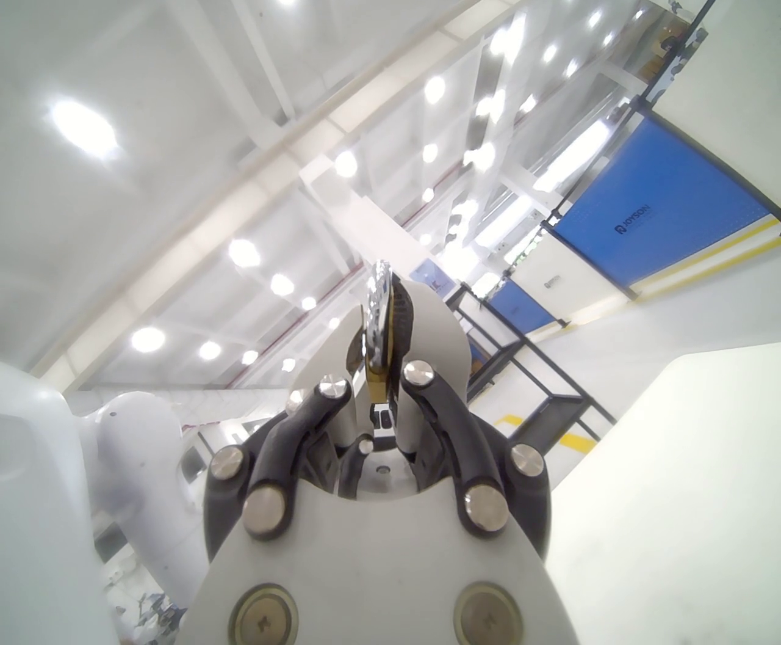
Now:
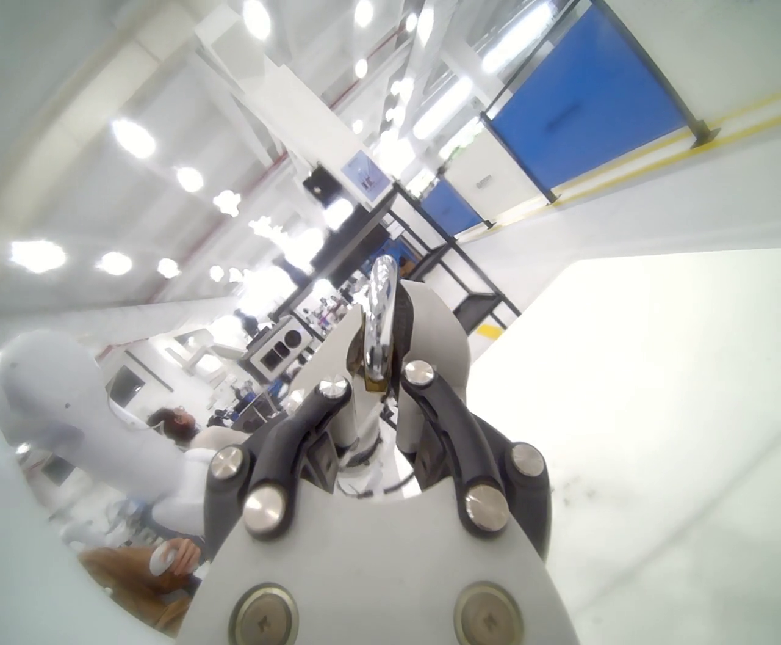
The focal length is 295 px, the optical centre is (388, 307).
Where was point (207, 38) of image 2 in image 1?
[308, 179]
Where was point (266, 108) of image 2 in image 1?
[349, 228]
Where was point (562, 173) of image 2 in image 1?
[640, 270]
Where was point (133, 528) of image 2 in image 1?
[163, 627]
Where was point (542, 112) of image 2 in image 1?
[606, 215]
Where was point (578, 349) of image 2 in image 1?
[705, 460]
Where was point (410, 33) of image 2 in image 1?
[468, 165]
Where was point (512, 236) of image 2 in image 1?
[592, 335]
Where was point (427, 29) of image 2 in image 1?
[487, 159]
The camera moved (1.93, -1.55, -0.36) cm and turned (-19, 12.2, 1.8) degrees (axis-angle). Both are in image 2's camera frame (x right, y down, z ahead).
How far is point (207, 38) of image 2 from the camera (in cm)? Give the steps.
In image 1: (308, 179)
Lens distortion: too large to triangulate
Estimated depth ≈ 239.7 cm
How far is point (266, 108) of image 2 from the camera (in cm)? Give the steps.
In image 1: (349, 228)
Lens distortion: small
Corrected for the turn = (349, 228) rotated by (19, -12.2, -1.8) degrees = (264, 101)
Disparity in y = 101 - 108 = -7 px, too small to triangulate
Estimated depth ≈ 301.0 cm
